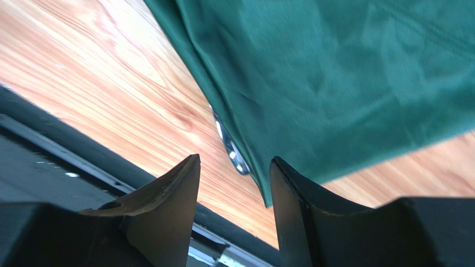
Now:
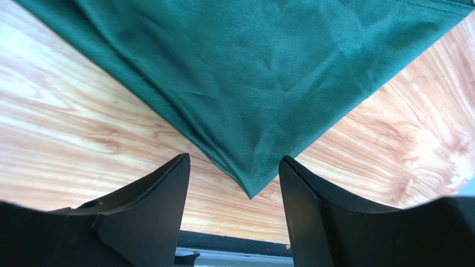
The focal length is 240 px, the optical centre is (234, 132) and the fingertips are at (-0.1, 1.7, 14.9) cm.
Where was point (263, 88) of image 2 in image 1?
[306, 109]
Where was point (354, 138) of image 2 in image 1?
[416, 183]
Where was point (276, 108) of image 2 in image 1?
[314, 131]
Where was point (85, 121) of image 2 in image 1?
[174, 100]
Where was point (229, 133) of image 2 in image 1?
[263, 138]
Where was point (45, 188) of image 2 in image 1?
[134, 144]
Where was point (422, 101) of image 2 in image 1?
out of view
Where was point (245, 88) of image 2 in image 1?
[289, 105]
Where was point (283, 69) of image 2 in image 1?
[330, 98]
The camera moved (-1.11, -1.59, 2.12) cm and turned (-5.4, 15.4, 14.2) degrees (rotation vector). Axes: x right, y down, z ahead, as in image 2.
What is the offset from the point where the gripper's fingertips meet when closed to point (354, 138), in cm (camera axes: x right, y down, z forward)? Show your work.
Same point in image 1: (416, 183)
Lens distortion: small
Without the rotation = (416, 183) rotated by (5.4, -15.4, -14.2) degrees = (333, 122)
Parallax in x = 333 - 354 = -21 px
Pixels from centre = 333 - 234 = 99 px
Depth = (focal length * move right - pixels from centre * move ahead) / parallax = (240 * (-1.11) - 99 * 2.12) / (-21) = (-266.4 - 209.88) / (-21) = -476.28 / (-21) = 22.7 cm
Right of the camera ≈ 11.5 cm
Down from the camera ≈ 0.6 cm
Offset = (right, down, depth) - fingertips = (11.5, 0.6, 22.7) - (-0.1, 1.7, 14.9) = (11.6, -1.1, 7.8) cm
Between the fingers? no
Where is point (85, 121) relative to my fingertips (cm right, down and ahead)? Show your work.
Same point in image 1: (174, 100)
Lens distortion: small
Without the rotation = (174, 100) rotated by (5.4, -15.4, -14.2) degrees = (87, 98)
Parallax in y = 98 - 121 = -23 px
Pixels from centre = 98 - 132 = -34 px
Depth = (focal length * move down - pixels from centre * move ahead) / parallax = (240 * (-1.59) - (-34) * 2.12) / (-23) = (-381.6 - (-72.08)) / (-23) = -309.52 / (-23) = 13.5 cm
Right of the camera = (x - centre x) * depth / focal length = (85 - 234) * 13.5 / 240 = -8.4 cm
Down from the camera = (y - centre y) * depth / focal length = (121 - 132) * 13.5 / 240 = -0.6 cm
Offset = (right, down, depth) - fingertips = (-8.4, -0.6, 13.5) - (-0.1, 1.7, 14.9) = (-8.3, -2.3, -1.4) cm
Between the fingers? no
